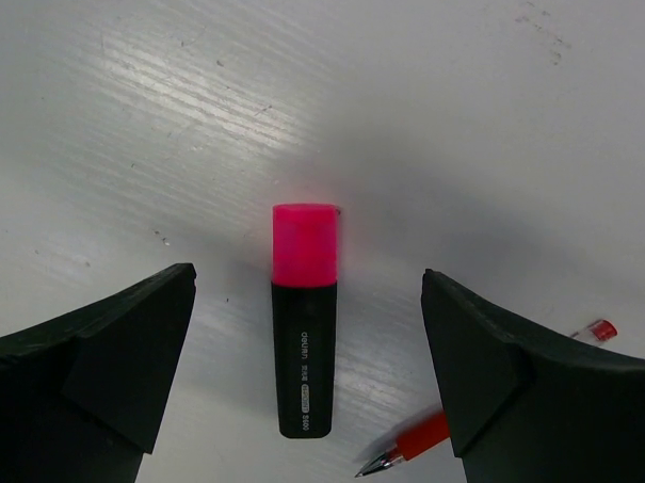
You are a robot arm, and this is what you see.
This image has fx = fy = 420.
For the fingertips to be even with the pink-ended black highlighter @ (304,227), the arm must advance 2.5 cm.
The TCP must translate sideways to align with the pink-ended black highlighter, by 0.1 cm to the left.
